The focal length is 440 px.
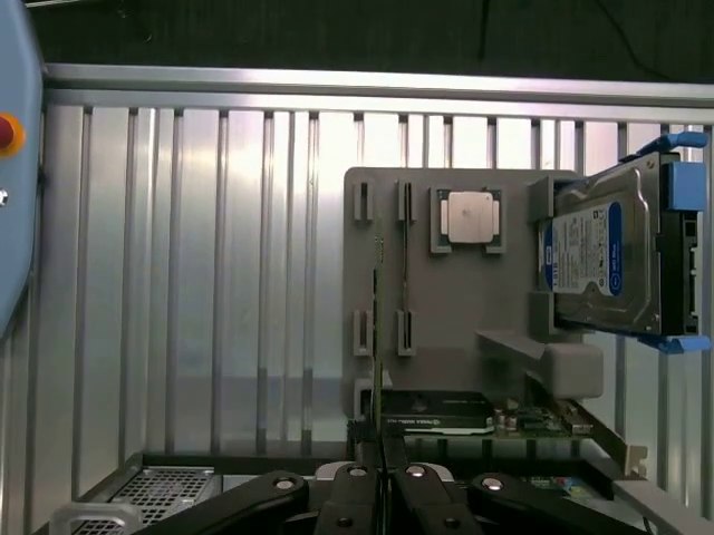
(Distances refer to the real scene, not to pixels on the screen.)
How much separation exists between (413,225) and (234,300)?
168 mm

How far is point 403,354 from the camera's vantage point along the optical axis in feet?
1.169

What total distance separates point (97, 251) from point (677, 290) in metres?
0.427

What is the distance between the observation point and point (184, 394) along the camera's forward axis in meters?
0.381

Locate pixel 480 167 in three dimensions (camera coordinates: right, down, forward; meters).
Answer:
(0.110, -0.093, 0.389)

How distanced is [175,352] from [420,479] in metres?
0.327

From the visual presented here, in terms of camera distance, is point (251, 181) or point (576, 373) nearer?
point (576, 373)

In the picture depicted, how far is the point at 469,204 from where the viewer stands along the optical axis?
36.9 cm

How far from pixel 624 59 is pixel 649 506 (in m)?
1.402

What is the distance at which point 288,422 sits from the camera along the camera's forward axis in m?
0.381

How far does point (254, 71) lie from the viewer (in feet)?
1.270

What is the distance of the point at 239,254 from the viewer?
384mm

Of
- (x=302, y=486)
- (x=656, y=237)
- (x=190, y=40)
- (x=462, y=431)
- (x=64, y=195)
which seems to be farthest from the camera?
(x=190, y=40)

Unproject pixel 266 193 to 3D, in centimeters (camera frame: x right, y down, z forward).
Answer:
(-7.9, -7.0, 38.6)

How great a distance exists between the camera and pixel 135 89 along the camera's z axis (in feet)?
1.281

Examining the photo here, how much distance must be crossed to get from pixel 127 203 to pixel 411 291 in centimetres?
25.9

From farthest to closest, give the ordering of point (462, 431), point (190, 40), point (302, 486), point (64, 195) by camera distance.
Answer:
point (190, 40), point (64, 195), point (462, 431), point (302, 486)

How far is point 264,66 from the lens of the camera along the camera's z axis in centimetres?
123.4

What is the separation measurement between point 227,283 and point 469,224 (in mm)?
214

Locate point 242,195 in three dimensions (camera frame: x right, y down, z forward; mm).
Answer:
(-100, -68, 385)

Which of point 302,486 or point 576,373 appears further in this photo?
point 576,373

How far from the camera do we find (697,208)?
23.2 centimetres
